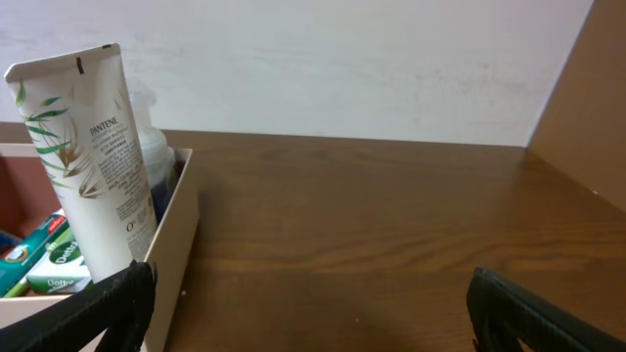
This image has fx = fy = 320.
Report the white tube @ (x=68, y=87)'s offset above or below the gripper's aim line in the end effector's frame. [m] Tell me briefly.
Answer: Shift 0.05 m up.
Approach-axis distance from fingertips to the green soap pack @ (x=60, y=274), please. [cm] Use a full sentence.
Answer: Depth-wise, along the approach, the green soap pack @ (x=60, y=274) lies in front of the fingers by 13 cm.
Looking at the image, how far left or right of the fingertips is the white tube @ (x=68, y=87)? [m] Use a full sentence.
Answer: Measured sideways from the fingers, the position of the white tube @ (x=68, y=87) is 0.12 m left.
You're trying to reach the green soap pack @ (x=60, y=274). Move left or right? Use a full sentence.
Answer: In this image, the green soap pack @ (x=60, y=274) sits on the gripper's left.
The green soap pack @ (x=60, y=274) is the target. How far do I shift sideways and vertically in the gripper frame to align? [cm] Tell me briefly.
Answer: It's 21 cm left and 11 cm down.
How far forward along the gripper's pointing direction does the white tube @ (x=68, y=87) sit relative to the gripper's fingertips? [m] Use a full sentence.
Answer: In the pointing direction, the distance still to close between the jaws and the white tube @ (x=68, y=87) is 0.09 m.
